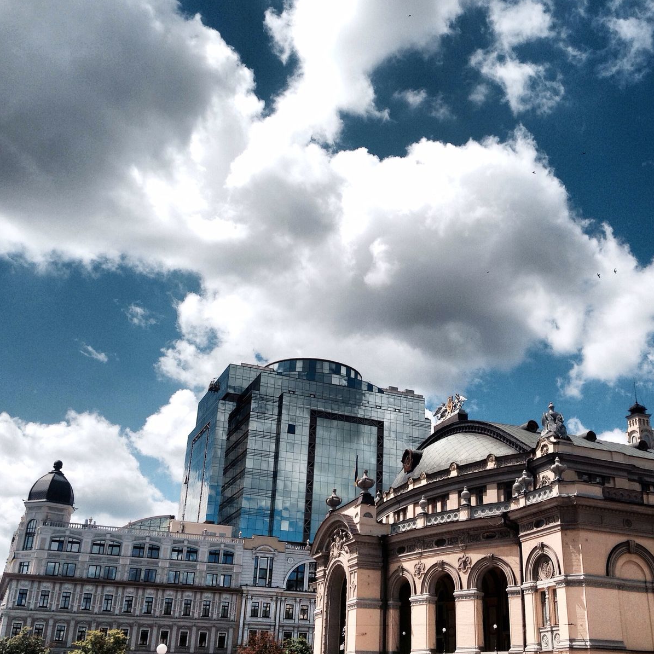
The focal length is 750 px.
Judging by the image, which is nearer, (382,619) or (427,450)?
(382,619)

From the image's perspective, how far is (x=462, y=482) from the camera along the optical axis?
4888 cm

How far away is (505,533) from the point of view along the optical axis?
41467 millimetres

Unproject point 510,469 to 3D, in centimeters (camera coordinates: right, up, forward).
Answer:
(1147, -889, 4669)

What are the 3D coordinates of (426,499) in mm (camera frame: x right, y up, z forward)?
(6736, -11707, 50609)

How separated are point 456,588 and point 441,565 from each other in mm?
1657

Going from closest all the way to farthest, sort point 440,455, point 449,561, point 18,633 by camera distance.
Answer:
1. point 449,561
2. point 440,455
3. point 18,633

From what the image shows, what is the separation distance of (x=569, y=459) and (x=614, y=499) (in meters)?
7.14

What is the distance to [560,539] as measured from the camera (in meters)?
37.2

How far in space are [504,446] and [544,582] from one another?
14190mm

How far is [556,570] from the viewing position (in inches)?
1459

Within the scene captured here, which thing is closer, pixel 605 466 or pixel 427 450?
pixel 605 466

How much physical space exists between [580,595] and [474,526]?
26.2ft

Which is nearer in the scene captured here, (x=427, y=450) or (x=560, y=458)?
(x=560, y=458)

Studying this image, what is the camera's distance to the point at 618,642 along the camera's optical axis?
35370mm

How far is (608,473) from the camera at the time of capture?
4637 cm

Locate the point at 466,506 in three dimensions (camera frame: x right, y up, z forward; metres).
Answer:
(8.14, -10.53, 43.82)

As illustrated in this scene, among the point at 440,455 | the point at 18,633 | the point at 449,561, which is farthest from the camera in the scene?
the point at 18,633

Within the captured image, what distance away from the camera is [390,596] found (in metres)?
47.1

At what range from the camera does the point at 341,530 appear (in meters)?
51.4

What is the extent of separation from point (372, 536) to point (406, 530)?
109 inches

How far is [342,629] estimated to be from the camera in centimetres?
5158

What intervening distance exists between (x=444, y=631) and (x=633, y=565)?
11.7m
